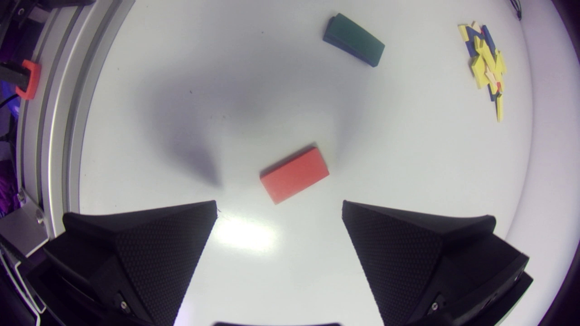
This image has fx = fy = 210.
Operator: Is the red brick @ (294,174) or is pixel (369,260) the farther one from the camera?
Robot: the red brick @ (294,174)
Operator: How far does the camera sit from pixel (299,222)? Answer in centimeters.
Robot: 14.5 centimetres
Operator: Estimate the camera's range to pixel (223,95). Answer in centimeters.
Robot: 12.4 centimetres
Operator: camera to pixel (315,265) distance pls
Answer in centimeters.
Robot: 15.4 centimetres
